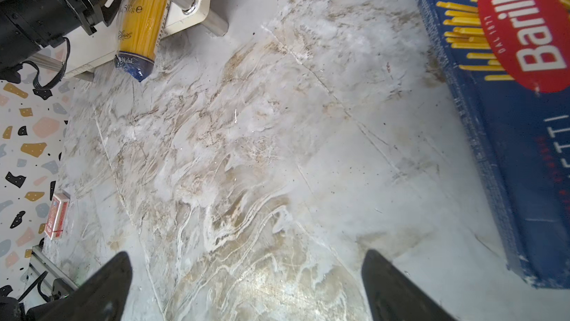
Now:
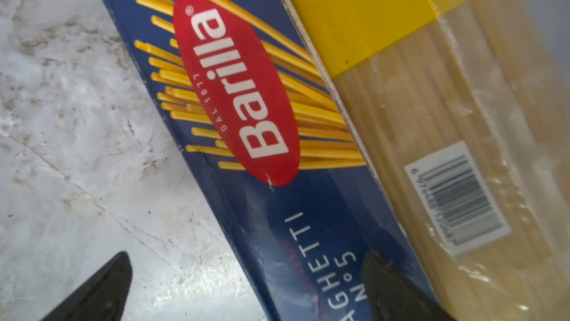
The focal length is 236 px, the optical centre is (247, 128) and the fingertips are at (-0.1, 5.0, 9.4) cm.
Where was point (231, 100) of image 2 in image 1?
[516, 31]
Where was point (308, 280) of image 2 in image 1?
[556, 173]
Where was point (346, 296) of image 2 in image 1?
out of view
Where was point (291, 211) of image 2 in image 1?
[554, 114]
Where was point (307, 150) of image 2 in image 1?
out of view
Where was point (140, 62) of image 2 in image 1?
[438, 13]
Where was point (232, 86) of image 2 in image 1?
[520, 22]
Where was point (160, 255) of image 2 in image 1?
[384, 154]
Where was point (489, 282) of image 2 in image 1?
out of view
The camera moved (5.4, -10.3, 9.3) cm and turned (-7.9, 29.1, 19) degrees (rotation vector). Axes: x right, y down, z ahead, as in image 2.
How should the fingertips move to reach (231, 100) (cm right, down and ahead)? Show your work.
Same point in image 1: (516, 31)
Lens distortion: small, but non-square pixels can throw off triangulation
Depth by eye: about 9.3 cm
Right of the camera = (x - centre x) * depth / focal length = (231 - 247) * 9.3 / 236 = -0.6 cm
Down from the camera = (y - centre y) * depth / focal length = (100 - 128) * 9.3 / 236 = -1.1 cm
Offset = (right, down, depth) - fingertips = (-0.6, -1.1, 9.3) - (-0.1, 5.0, 9.4) = (-0.5, -6.1, -0.1) cm
Would the fingertips close on that exact spot? no
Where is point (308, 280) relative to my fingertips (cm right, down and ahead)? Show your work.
Same point in image 1: (556, 173)
Lens distortion: small
Corrected for the turn = (556, 173) rotated by (7.9, -29.1, -19) degrees = (346, 78)
Disparity in y = 78 - 280 = -202 px
Pixels from centre = 78 - 128 = -50 px
Depth = (focal length * move down - pixels from centre * move ahead) / disparity = (236 * (-10.3) - (-50) * 9.3) / (-202) = (-2430.8 - (-465)) / (-202) = -1965.8 / (-202) = 9.7 cm
Right of the camera: about 2.5 cm
Down from the camera: about 5.9 cm
Offset = (right, down, depth) - fingertips = (2.5, 5.9, 9.7) - (-0.1, 5.0, 9.4) = (2.6, 0.9, 0.3) cm
Would the fingertips close on that exact spot? maybe
